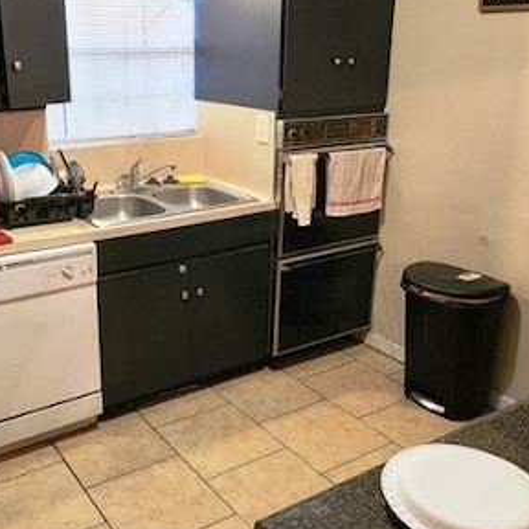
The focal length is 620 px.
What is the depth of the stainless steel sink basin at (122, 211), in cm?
310.9
